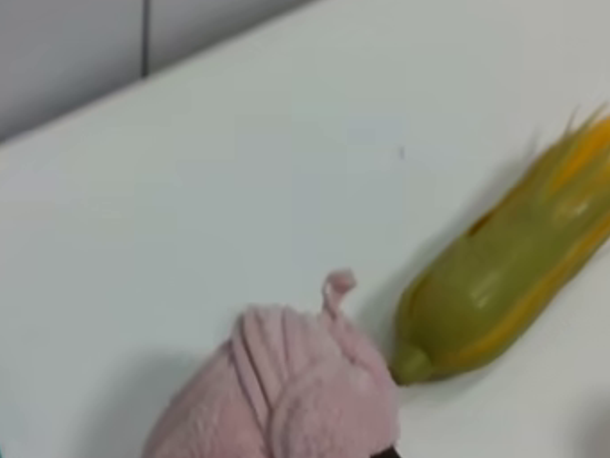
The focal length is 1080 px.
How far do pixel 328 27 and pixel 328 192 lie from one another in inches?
3.99

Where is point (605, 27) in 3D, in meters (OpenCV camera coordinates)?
(0.158, -0.106, 0.583)

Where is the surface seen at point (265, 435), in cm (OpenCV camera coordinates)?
(-1.3, 7.0, 36.4)

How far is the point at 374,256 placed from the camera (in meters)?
0.481

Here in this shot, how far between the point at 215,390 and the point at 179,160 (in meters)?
0.150

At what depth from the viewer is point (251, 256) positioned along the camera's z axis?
1.540 feet

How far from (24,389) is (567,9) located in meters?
0.348

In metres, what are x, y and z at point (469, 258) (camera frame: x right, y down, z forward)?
(0.067, 0.012, 0.442)

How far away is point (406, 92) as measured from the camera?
53.6 cm

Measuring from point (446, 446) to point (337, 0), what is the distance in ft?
0.794

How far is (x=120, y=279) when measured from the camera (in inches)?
17.75

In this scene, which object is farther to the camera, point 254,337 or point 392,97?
point 392,97

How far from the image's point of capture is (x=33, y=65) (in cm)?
48.3

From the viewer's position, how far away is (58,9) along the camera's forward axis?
467 millimetres

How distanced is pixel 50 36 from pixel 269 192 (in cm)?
11.7

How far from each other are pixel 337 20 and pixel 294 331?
222mm

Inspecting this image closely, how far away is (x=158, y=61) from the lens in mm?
547

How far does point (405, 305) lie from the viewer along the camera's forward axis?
44.6cm

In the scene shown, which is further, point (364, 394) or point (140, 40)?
point (140, 40)

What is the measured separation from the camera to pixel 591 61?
0.568m
